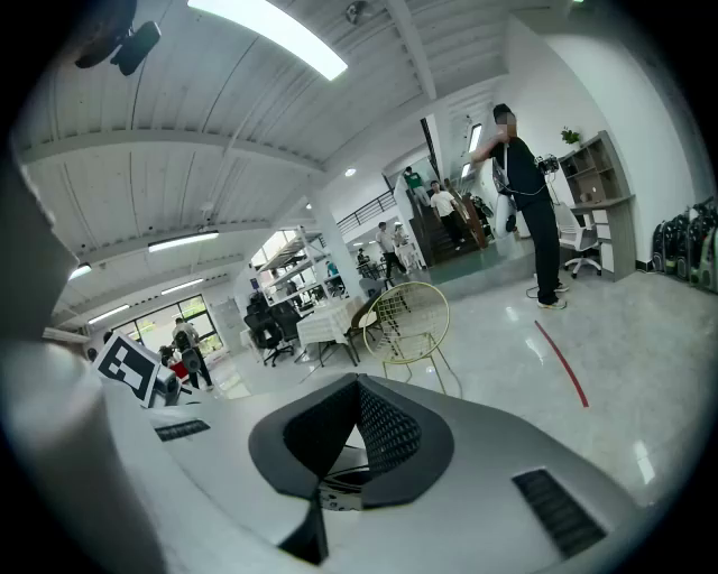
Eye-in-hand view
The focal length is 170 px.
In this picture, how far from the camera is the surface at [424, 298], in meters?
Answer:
Looks like 2.464m.
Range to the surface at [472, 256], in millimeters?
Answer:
The depth is 2930mm.
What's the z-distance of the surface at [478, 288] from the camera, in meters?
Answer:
The surface at [478, 288] sits about 2.048m away.
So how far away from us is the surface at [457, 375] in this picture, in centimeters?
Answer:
That's 99.6cm.
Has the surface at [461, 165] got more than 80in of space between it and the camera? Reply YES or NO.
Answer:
YES
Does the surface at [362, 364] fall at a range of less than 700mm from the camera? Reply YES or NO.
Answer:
NO
